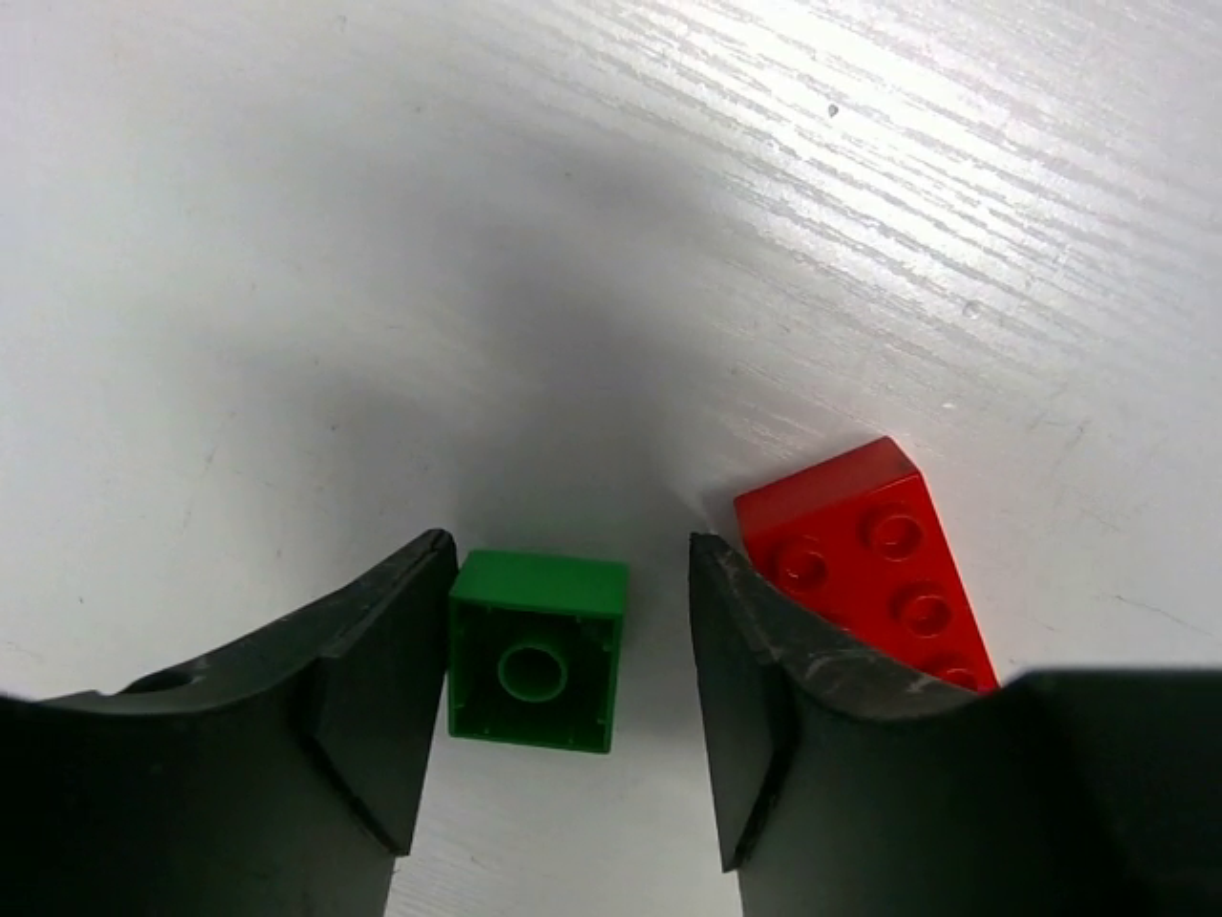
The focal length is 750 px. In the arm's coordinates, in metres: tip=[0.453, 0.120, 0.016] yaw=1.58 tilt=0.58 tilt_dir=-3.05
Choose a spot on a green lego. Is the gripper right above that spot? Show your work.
Green lego: at (537, 619)
Where the gripper would land: (569, 550)
Gap right in the picture ≈ -0.005 m
Gap up in the picture ≈ -0.009 m
Picture right, in the arm's axes = (cos(yaw), sin(yaw)) = (cos(1.58), sin(1.58)) = (-0.009, 1.000)
Picture up, in the arm's axes = (-sin(yaw), cos(yaw)) = (-1.000, -0.009)
Move = gap right * picture right + gap up * picture up = -0.005 * (-0.009, 1.000) + (-0.009) * (-1.000, -0.009) = (0.009, -0.005) m
Target = tip + move = (0.453, 0.120) + (0.009, -0.005) = (0.462, 0.115) m
Distance to move = sqrt(0.009^2 + (-0.005)^2) = 0.010 m
Lined up (within 0.02 m)? 0.010 < 0.02, so yes
